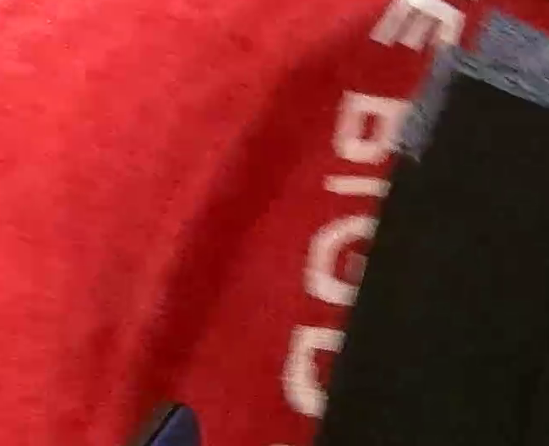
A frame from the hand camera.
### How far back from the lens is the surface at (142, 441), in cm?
The distance between the lens and the surface at (142, 441) is 9.4 cm.

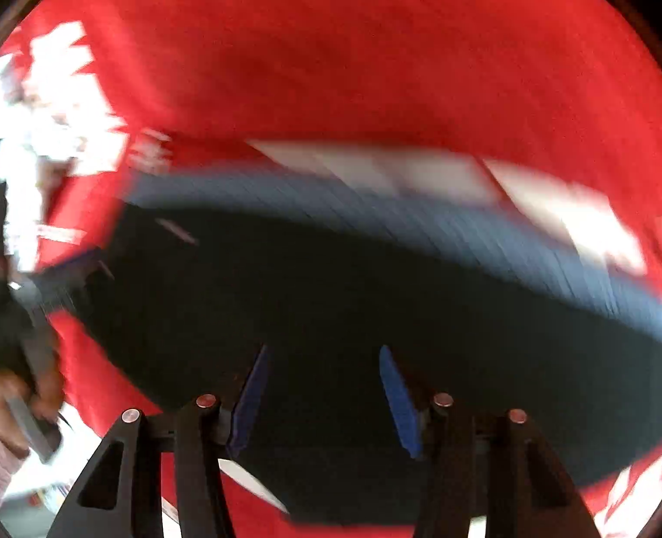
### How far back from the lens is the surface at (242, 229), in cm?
The distance between the lens and the surface at (242, 229) is 19.5 cm.

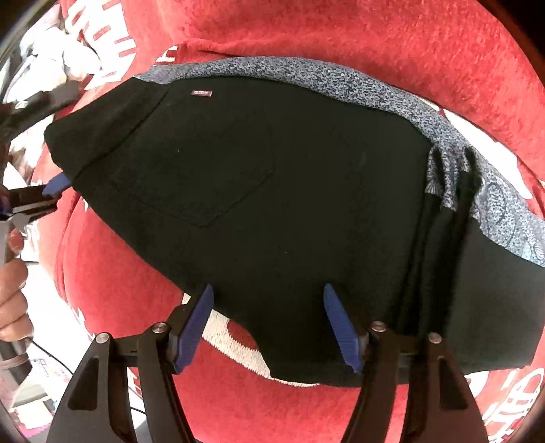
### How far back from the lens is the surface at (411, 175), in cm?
The distance between the lens and the surface at (411, 175) is 11.4 cm.

